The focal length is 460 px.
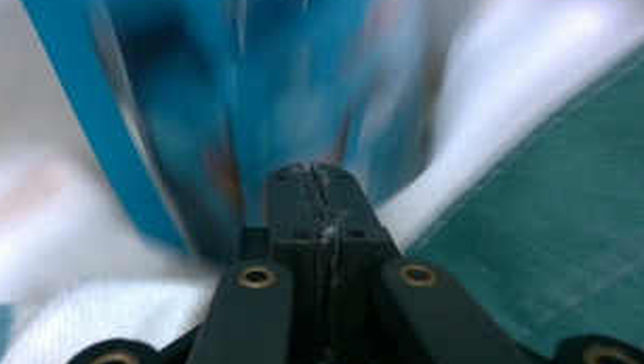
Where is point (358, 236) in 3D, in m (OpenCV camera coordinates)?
(0.006, 0.009, 0.081)

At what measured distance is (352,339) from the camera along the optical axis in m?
0.081

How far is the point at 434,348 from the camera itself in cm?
6.0

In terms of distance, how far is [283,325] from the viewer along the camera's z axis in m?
0.061

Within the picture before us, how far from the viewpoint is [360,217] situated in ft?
0.282

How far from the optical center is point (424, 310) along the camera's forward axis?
6.6 cm

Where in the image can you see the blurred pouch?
(247, 55)

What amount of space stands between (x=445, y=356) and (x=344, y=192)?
0.143ft

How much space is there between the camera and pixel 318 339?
0.271 ft

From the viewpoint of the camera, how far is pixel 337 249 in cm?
7.9

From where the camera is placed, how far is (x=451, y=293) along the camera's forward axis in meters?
0.069

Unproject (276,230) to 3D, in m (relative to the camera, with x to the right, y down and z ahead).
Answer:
(-0.008, 0.009, 0.081)
